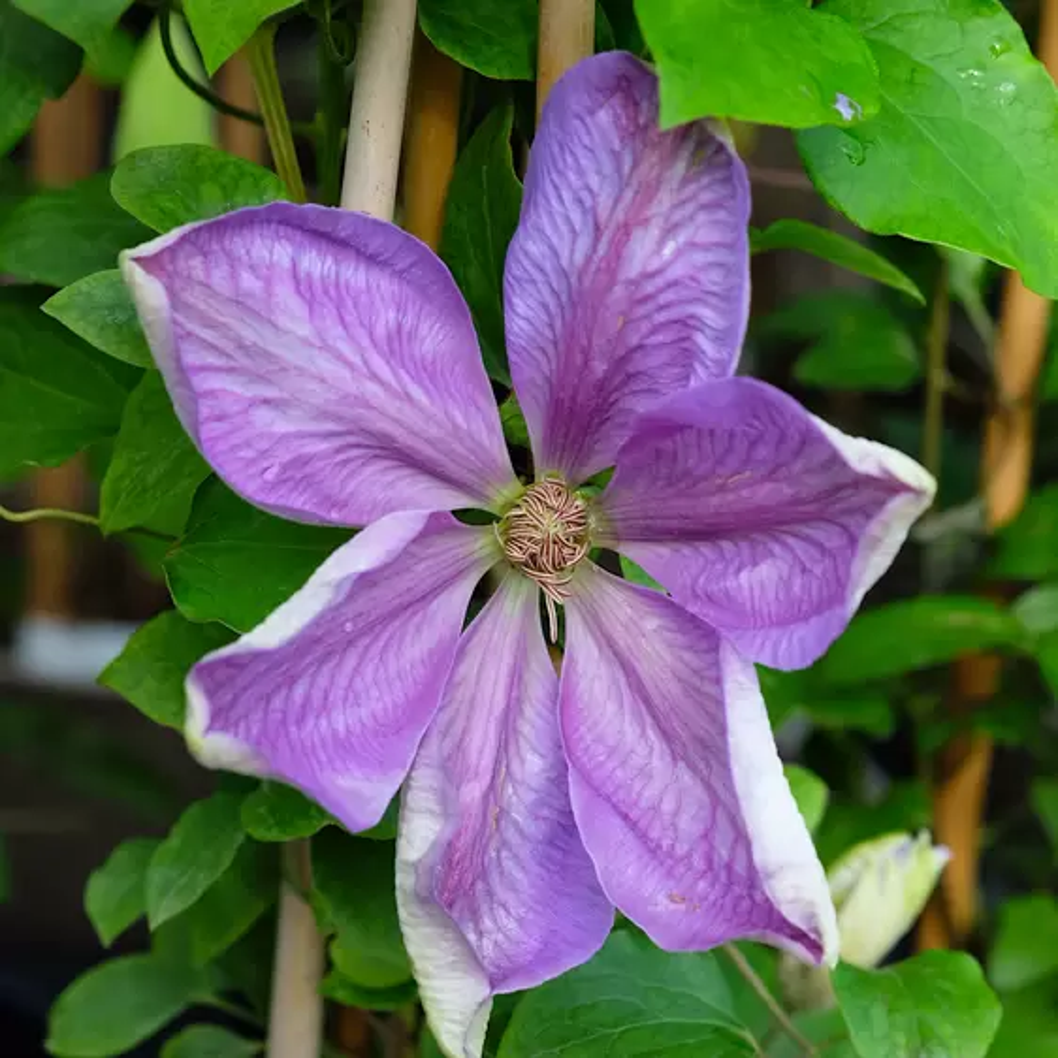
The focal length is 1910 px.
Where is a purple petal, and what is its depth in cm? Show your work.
Location: (622, 264)
Endpoints: (588, 475), (644, 68)
Size in the image = √((644 - 588)² + (475 - 68)²) = 411 px
Real size ≈ 6.7 cm
Depth = focal length × real size / size in the image = 1910 × 6.7 / 411 = 31.1 cm
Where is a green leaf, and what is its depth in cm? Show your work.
Location: (484, 230)
Endpoints: (492, 377), (496, 108)
Size in the image = √((496 - 492)² + (377 - 108)²) = 269 px
Real size ≈ 4.8 cm
Depth = focal length × real size / size in the image = 1910 × 4.8 / 269 = 34.1 cm
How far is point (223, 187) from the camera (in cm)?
33.4
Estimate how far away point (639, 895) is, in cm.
31.5
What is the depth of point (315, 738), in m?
0.303
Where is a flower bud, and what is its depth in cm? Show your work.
Location: (868, 908)
Endpoints: (793, 1006), (927, 833)
Size in the image = √((927 - 793)² + (1006 - 833)²) = 219 px
Real size ≈ 4.9 cm
Depth = focal length × real size / size in the image = 1910 × 4.9 / 219 = 42.7 cm
